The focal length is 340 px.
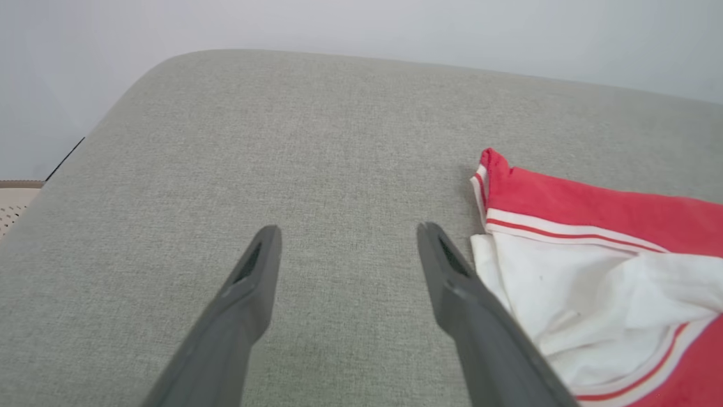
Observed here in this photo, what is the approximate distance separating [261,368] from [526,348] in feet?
0.548

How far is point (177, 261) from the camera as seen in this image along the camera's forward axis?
0.225 metres

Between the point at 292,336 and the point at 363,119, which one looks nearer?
the point at 292,336

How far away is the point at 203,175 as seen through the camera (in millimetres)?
275

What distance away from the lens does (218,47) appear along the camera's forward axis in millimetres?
568

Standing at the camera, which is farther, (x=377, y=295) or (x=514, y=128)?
(x=514, y=128)

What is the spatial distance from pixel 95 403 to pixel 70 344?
1.62 inches

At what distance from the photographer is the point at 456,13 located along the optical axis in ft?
1.711

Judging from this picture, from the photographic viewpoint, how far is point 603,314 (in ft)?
0.638

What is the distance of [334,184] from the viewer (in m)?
0.270

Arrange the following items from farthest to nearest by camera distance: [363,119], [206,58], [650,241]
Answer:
[206,58]
[363,119]
[650,241]

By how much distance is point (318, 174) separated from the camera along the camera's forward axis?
276mm

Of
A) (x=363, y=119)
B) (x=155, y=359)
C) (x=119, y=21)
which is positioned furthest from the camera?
(x=119, y=21)

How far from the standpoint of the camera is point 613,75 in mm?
593

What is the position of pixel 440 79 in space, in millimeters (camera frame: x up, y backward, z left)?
(144, -390, -92)

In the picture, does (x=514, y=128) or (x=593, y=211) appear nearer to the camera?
(x=593, y=211)

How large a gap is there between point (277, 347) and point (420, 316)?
0.085m

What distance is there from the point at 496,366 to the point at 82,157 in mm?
368

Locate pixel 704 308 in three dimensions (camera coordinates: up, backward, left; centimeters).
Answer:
(-6.5, -20.6, -20.9)

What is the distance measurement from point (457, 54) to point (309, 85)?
322 mm

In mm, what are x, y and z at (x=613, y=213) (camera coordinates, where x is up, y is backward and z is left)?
(-8, -247, -181)

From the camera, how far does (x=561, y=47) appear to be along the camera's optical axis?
0.557m

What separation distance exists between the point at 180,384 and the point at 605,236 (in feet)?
0.882
